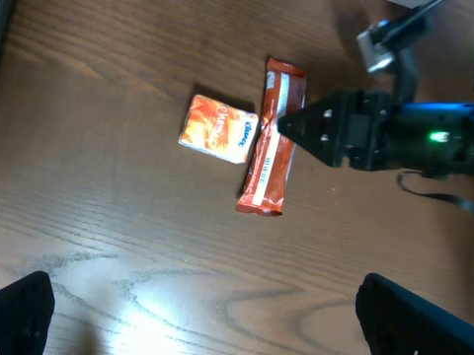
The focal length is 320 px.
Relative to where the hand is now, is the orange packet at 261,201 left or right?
right
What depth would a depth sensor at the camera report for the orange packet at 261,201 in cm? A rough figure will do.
approx. 35 centimeters
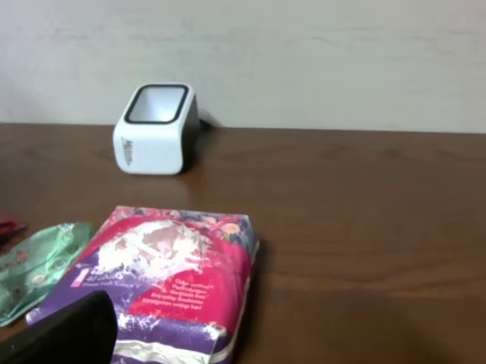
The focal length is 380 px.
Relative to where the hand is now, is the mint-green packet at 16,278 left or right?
left
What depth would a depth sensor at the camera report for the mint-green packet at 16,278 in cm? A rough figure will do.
approx. 29 centimeters
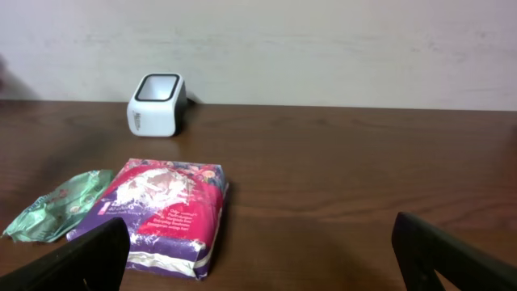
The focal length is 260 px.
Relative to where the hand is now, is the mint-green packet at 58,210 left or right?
left
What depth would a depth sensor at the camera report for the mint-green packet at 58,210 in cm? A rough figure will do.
approx. 29 centimeters
